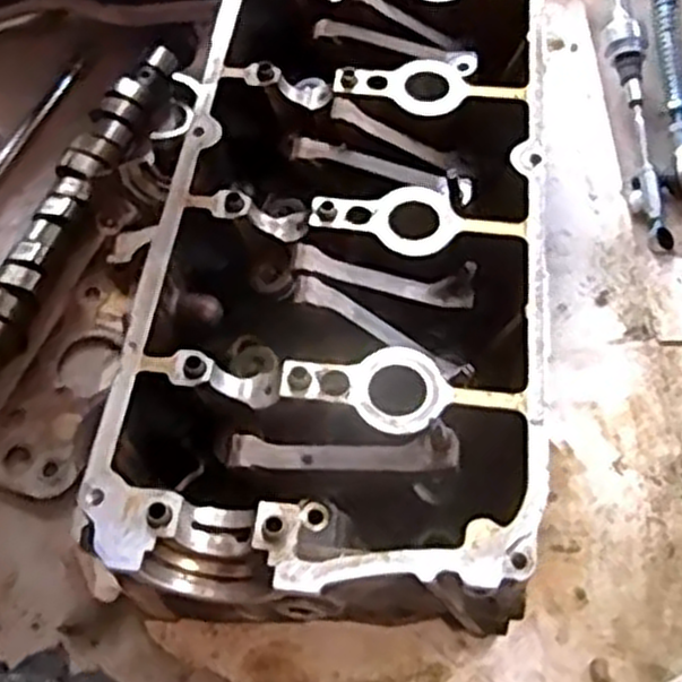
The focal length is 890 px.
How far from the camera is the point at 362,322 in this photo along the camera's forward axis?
368mm

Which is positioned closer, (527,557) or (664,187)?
(527,557)

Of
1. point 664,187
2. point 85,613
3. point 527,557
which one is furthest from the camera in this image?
point 664,187

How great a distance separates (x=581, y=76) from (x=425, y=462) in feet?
1.208

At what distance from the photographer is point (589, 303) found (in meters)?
0.511

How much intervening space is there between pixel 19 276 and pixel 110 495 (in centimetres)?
21.2

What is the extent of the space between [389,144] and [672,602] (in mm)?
252

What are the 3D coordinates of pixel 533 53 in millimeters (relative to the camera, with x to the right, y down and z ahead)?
(98, -148, 449)

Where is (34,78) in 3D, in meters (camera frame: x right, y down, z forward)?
(-0.214, -0.184, 0.611)

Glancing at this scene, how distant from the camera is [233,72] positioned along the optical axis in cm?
44.2

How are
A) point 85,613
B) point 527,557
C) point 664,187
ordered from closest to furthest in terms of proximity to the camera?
point 527,557, point 85,613, point 664,187

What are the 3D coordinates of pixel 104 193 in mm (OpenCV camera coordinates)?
(-140, -88, 521)

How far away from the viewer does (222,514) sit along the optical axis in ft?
1.104

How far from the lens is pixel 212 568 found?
0.333m

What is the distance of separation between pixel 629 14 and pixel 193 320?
1.224 feet

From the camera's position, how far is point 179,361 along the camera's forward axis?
35.5cm

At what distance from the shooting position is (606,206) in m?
0.544

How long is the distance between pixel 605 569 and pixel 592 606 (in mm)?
20

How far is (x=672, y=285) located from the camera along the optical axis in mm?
514

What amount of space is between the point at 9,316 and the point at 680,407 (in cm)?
36.1

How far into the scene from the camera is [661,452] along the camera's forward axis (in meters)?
0.463

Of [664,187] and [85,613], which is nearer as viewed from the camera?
[85,613]
